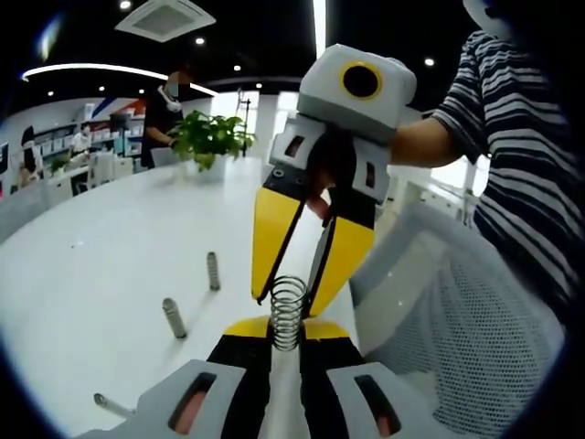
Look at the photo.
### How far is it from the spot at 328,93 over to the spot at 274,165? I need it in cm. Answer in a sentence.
In the real scene, the spot at 328,93 and the spot at 274,165 are separated by 6.8 cm, point to point.

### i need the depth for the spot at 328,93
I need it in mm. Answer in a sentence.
From the lens, the spot at 328,93 is about 109 mm away.

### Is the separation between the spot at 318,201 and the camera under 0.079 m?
no

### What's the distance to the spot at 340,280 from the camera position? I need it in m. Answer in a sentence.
The z-distance from the camera to the spot at 340,280 is 0.082 m.

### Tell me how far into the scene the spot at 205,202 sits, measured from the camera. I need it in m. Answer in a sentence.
Relative to the camera, the spot at 205,202 sits at a depth of 0.561 m.

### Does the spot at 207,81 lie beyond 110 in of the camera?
yes

